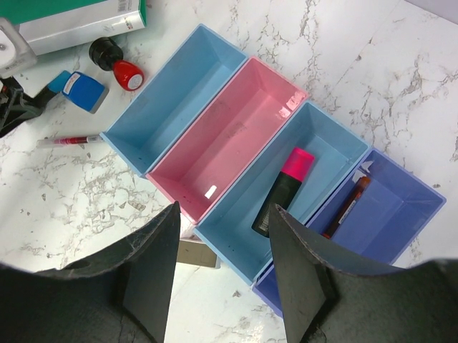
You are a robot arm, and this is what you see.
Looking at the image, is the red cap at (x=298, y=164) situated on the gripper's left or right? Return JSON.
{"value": "right"}
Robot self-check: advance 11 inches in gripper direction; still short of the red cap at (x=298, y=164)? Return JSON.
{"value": false}
